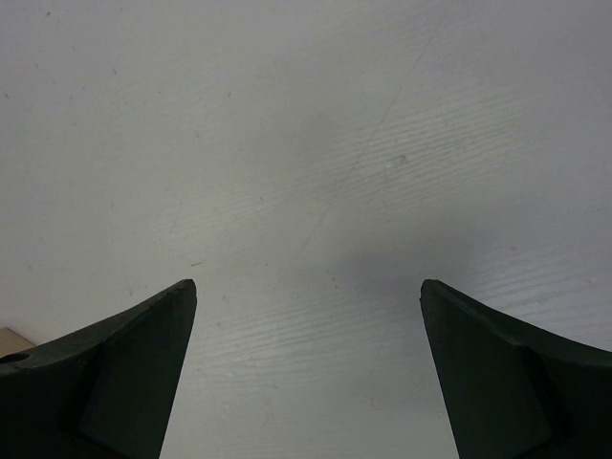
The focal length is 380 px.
**Question:** How far should you strafe to line up with the narrow tan block at pixel (13, 343)?
A) right 24.4 cm B) left 24.4 cm
**Answer:** B)

**Question:** How far does the hand have to reach forward to get level with the narrow tan block at pixel (13, 343)?
A) 2.7 cm B) 1.0 cm C) 4.4 cm D) 1.7 cm
**Answer:** C)

